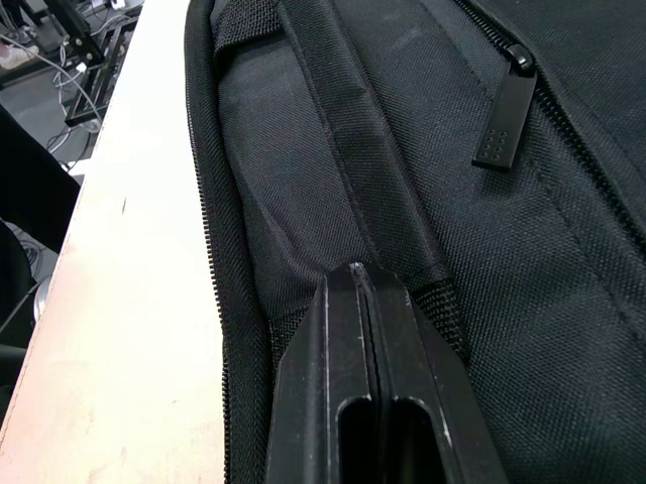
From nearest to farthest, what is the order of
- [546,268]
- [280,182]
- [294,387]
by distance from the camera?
[294,387], [546,268], [280,182]

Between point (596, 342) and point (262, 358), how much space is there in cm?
7.3

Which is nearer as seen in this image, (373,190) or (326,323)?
(326,323)

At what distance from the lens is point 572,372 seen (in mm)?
80

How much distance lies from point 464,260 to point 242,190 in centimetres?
6.9

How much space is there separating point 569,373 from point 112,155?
10.05 inches

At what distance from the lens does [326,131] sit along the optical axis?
0.398ft

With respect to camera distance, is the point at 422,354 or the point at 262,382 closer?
the point at 422,354

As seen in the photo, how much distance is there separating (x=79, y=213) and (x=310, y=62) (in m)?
0.162

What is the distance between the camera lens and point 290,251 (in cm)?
11.0

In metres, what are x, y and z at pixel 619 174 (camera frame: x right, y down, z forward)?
(0.069, -0.014, 0.091)

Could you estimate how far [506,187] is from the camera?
0.332 feet

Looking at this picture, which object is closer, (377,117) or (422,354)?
(422,354)

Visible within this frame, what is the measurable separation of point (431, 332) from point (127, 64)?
13.40 inches

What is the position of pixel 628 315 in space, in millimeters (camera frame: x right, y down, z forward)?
(63, 16, 81)

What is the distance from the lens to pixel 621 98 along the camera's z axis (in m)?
0.108

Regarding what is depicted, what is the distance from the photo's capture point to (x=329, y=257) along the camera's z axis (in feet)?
0.342

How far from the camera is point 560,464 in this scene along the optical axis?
7.4 cm

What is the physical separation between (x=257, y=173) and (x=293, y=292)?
0.138 feet

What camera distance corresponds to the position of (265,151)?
0.420 feet

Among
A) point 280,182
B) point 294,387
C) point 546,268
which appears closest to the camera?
point 294,387

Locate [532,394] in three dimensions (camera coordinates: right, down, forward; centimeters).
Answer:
(4.3, 3.2, 8.0)

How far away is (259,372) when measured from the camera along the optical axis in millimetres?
93
